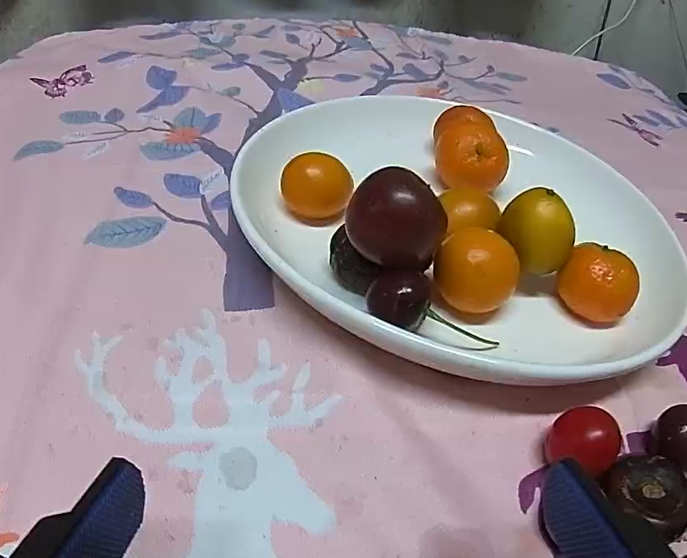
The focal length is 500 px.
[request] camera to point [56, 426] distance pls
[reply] Point [56, 426] is at a depth of 6.4 in.
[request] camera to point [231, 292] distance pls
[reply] Point [231, 292] is at a depth of 8.9 in.
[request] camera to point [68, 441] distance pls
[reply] Point [68, 441] is at a depth of 6.3 in.
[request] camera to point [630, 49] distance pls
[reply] Point [630, 49] is at a depth of 41.4 in.
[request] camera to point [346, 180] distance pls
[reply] Point [346, 180] is at a depth of 10.1 in.
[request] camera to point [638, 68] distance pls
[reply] Point [638, 68] is at a depth of 42.6 in.
